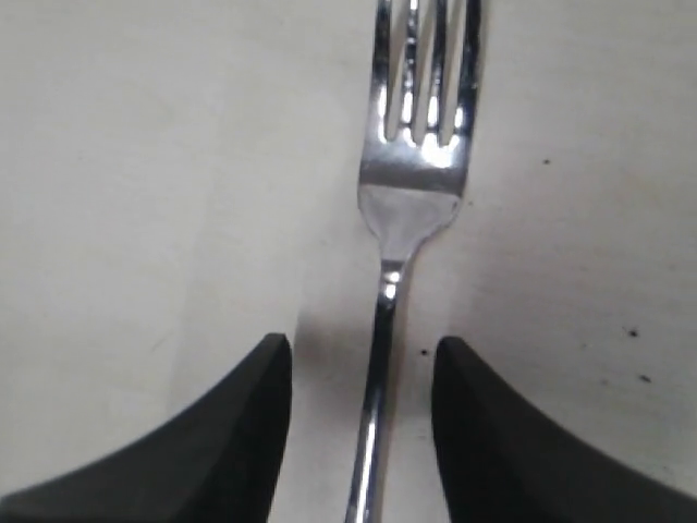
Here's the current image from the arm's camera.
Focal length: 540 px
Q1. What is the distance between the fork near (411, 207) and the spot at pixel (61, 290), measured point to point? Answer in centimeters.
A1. 10.4 centimeters.

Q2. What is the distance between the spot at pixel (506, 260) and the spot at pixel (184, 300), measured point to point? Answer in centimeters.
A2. 8.5 centimeters.

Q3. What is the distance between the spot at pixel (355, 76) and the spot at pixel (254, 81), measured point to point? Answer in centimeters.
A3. 2.7 centimeters.

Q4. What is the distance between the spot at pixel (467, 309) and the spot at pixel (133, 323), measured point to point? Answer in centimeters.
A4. 9.2 centimeters.

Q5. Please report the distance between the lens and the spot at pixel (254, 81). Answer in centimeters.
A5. 14.1 centimeters.

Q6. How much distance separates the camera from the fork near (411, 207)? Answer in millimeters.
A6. 130 millimeters.

